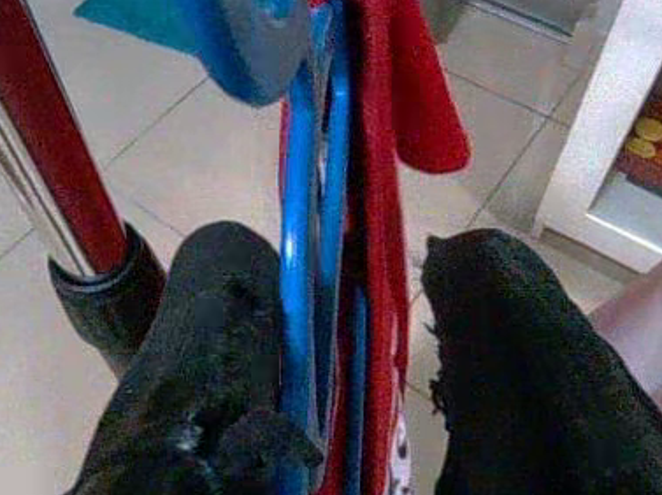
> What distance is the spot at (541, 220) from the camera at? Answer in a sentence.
Relative to the camera, the spot at (541, 220) sits at a depth of 99 centimeters.
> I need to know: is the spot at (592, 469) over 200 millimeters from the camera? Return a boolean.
False
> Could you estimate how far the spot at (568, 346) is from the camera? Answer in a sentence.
Measured from the camera, the spot at (568, 346) is 7 centimeters away.
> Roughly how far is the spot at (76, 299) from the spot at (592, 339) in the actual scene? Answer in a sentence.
Measured in 3D, the distance from the spot at (76, 299) to the spot at (592, 339) is 17 centimeters.
